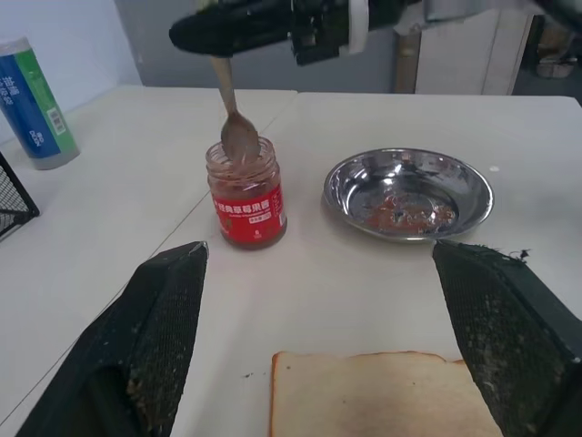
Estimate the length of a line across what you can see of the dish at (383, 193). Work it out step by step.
Actual size ≈ 14.4 cm
Edge pixels: (323, 190), (494, 200)
Size in the image = √((494 - 323)² + (200 - 190)²) = 171 px
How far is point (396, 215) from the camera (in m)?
0.325
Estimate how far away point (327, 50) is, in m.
0.210
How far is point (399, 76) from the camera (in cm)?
88.7
